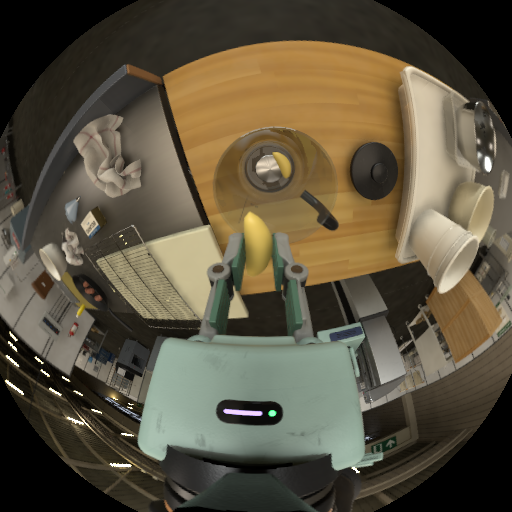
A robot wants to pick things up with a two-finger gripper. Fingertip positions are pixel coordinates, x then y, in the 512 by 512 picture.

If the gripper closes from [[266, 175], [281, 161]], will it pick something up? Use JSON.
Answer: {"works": false, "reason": "too_narrow"}

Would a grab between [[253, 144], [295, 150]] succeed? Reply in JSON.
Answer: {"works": false, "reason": "slips"}

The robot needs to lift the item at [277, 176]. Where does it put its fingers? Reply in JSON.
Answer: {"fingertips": [[252, 176], [291, 159]]}

